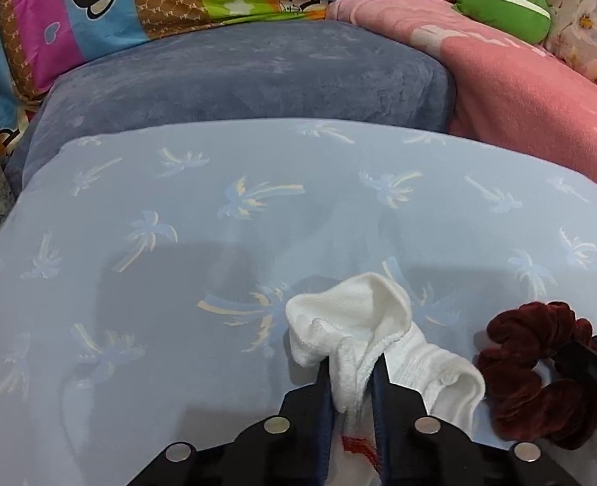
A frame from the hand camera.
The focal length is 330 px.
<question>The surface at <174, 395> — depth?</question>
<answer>Approx. 0.129 m.</answer>
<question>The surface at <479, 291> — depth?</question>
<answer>Approx. 0.164 m.</answer>
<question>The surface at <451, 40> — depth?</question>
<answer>Approx. 0.480 m.</answer>
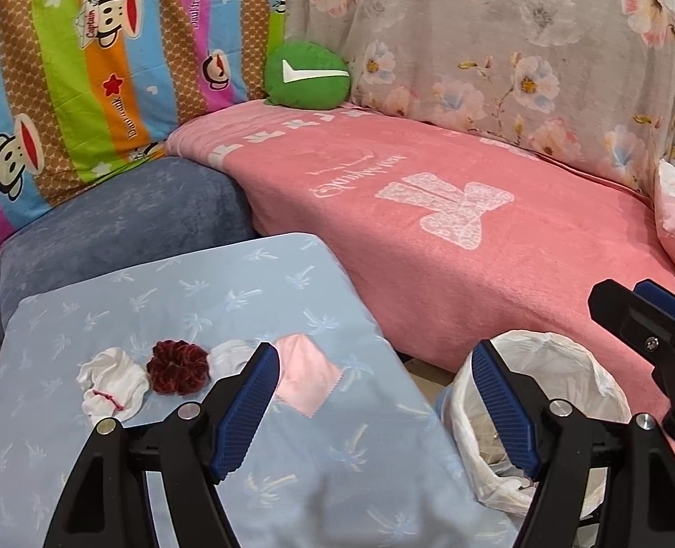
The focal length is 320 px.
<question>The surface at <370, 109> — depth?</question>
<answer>Approx. 1.157 m.</answer>
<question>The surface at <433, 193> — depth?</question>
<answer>Approx. 0.595 m.</answer>
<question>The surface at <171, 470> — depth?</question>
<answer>Approx. 0.059 m.</answer>
